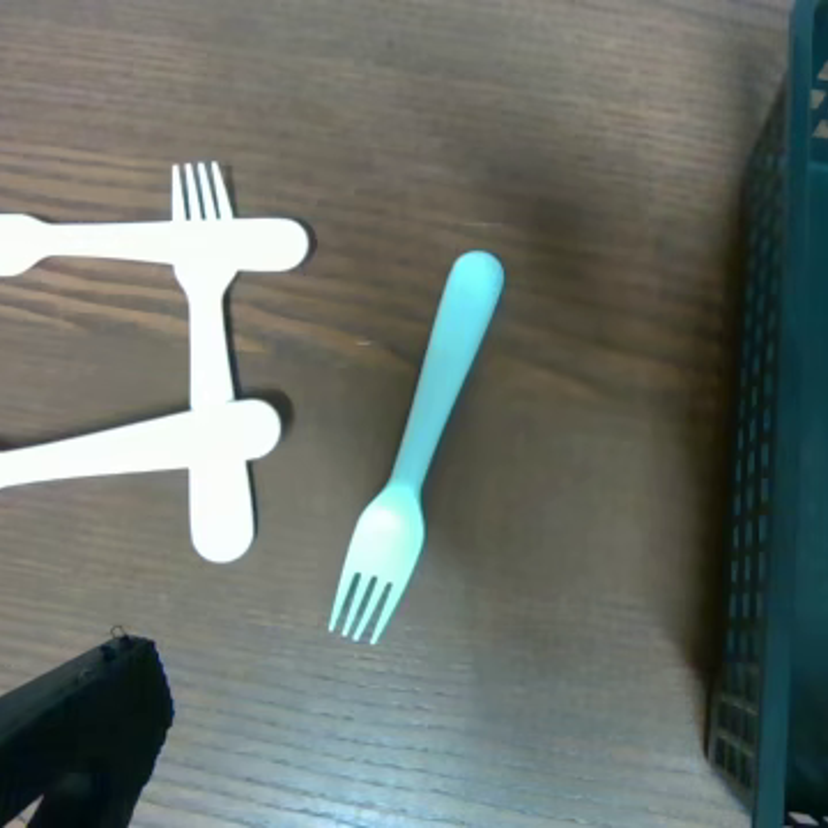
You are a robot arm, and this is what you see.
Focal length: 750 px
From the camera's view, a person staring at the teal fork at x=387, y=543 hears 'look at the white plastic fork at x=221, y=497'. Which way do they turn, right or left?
left
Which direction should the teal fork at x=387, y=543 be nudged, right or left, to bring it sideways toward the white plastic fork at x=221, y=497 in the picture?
left
